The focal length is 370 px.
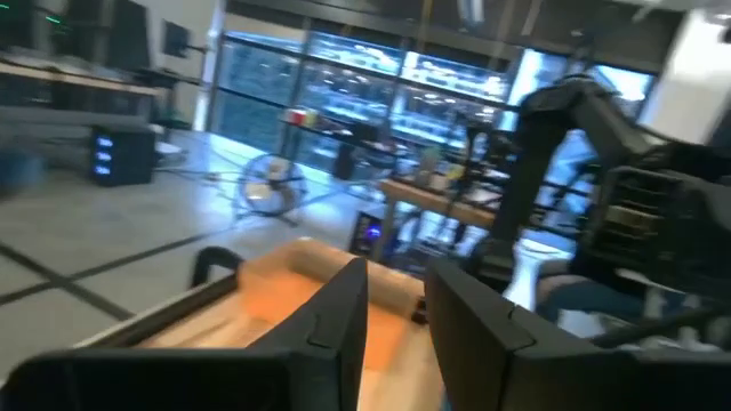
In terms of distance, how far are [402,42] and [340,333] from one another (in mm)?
4853

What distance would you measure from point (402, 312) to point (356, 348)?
0.590 m

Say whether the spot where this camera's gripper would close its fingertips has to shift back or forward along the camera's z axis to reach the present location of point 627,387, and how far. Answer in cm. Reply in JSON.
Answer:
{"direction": "back", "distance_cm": 7.3}

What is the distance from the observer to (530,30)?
4129mm

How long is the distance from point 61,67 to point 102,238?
181.3cm

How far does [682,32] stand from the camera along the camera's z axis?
3.740m

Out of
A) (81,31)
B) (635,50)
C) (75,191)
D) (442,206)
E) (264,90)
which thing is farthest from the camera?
(264,90)

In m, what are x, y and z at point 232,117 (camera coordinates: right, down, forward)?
(-1.842, -1.254, 5.021)

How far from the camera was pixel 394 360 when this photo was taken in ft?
1.772

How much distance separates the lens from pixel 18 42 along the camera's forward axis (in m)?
2.828

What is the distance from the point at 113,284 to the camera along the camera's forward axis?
186.0 cm

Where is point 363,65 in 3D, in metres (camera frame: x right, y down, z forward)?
(-0.051, -1.777, 4.573)

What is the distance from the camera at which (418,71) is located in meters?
4.433

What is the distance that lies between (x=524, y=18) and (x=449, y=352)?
491.5 cm

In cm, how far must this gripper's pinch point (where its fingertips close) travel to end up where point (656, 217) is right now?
17.4

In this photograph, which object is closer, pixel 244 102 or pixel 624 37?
pixel 624 37

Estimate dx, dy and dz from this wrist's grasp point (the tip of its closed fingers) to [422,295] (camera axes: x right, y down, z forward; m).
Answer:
(0.086, 0.133, 0.547)

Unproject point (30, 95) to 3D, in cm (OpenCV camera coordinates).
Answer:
(-269.1, -90.8, 292.1)

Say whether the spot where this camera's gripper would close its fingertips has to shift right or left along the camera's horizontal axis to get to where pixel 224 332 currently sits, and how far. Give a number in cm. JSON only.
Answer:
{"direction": "left", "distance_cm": 20.5}

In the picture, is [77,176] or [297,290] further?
[77,176]

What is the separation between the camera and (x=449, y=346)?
0.275 ft

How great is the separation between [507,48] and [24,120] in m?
4.663

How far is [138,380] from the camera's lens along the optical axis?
3.4 cm

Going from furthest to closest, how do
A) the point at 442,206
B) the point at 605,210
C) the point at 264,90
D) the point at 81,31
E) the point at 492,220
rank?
the point at 264,90
the point at 81,31
the point at 442,206
the point at 492,220
the point at 605,210

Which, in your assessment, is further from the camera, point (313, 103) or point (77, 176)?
point (313, 103)

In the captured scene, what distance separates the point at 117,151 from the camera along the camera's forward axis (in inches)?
117.01

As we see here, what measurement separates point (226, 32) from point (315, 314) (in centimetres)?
569.6
